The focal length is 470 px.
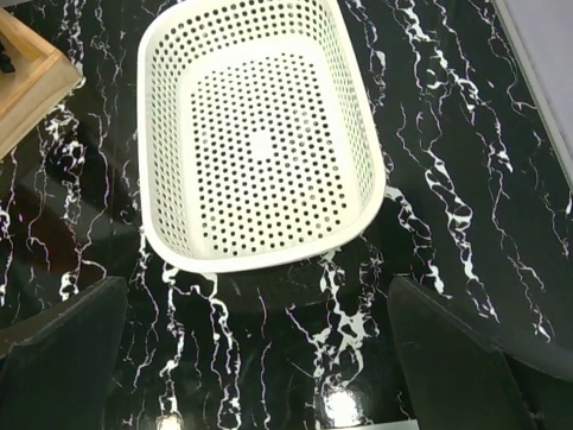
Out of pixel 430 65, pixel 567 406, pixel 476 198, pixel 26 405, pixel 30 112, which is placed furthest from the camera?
pixel 30 112

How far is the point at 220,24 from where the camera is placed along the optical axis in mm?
596

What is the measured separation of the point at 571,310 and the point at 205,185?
0.399 m

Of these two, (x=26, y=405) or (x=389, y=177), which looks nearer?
(x=26, y=405)

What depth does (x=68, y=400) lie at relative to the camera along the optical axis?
102mm

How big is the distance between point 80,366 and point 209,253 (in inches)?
16.11

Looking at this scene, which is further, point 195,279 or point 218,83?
point 218,83

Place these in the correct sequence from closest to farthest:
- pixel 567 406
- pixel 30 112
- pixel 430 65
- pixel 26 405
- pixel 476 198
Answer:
pixel 567 406, pixel 26 405, pixel 476 198, pixel 430 65, pixel 30 112

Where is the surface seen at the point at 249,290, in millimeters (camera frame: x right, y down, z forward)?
(-40, 82, 500)

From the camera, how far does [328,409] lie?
0.441 metres

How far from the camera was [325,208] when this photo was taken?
522mm

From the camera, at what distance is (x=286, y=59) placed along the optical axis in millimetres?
612

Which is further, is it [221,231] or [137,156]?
[137,156]

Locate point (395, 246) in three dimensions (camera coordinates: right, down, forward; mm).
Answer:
(114, 33, 496)

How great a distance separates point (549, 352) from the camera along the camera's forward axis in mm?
87

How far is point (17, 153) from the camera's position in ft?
2.071

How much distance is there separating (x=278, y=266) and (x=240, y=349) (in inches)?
3.81

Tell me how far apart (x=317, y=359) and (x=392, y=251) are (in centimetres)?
13.6

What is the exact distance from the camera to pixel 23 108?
2.029 ft

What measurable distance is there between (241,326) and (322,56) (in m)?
0.348

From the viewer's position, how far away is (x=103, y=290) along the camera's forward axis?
0.129 metres

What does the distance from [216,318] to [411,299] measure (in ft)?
1.283

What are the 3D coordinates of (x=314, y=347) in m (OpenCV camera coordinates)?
(0.028, 0.133, 0.466)
